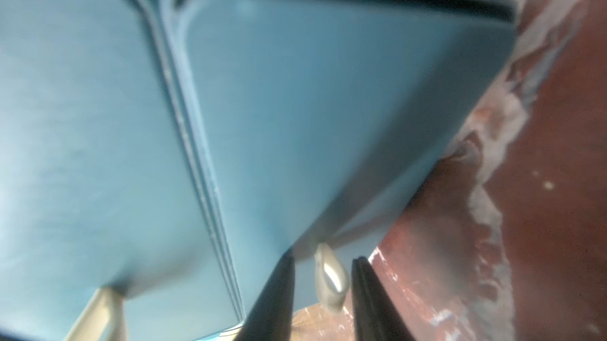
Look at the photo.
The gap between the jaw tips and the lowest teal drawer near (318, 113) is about 7.0 cm.
